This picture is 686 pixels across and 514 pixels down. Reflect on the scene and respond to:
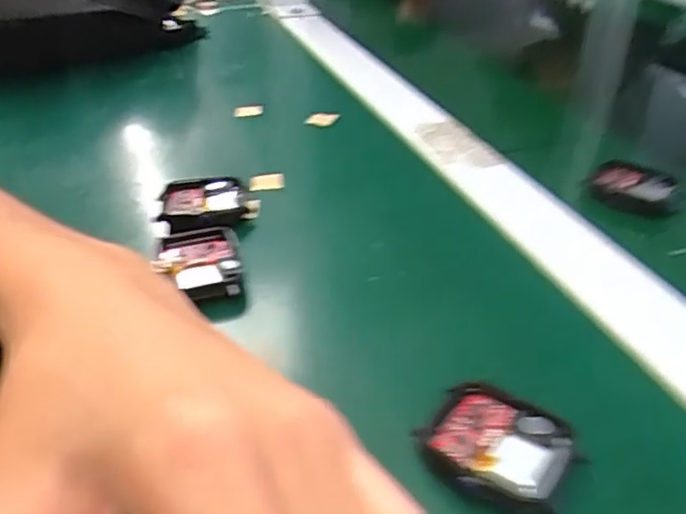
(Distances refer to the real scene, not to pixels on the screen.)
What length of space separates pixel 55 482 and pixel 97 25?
0.440m

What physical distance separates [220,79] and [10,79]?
15.5 cm

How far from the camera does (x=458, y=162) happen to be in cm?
36.6

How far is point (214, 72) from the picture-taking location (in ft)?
1.692

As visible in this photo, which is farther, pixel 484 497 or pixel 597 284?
pixel 597 284

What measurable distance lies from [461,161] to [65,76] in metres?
0.320

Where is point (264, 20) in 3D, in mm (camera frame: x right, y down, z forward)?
(-78, -235, 621)

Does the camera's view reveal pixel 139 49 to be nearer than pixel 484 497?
No

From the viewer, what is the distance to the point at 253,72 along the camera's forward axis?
0.499 meters

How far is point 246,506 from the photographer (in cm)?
11.6

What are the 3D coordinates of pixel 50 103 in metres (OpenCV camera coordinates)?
(-0.227, -0.120, 0.484)

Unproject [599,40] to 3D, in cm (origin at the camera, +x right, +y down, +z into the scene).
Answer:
(34.7, -29.2, 85.0)

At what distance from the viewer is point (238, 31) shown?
0.584 m

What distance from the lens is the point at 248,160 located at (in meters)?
0.454

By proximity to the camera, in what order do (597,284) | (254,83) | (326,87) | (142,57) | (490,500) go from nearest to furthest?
(490,500)
(597,284)
(326,87)
(254,83)
(142,57)

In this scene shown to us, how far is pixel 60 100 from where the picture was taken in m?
0.482

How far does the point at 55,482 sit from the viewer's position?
14.2 centimetres

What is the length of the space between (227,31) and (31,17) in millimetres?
191

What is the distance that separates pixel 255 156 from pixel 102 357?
1.020 feet

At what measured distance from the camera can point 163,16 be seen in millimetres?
580

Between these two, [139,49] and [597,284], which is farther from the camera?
[139,49]

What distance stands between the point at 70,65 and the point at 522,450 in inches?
17.84

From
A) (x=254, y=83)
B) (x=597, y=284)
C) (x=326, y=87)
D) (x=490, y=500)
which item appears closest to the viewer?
(x=490, y=500)
